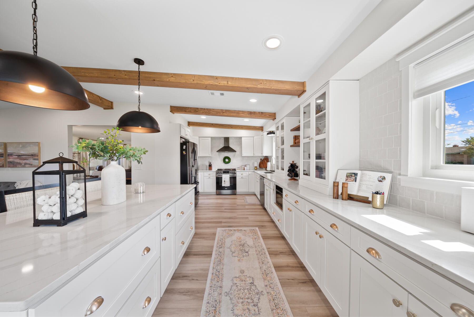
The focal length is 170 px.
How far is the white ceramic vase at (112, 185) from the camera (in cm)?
148.2
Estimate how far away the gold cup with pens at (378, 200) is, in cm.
139.1
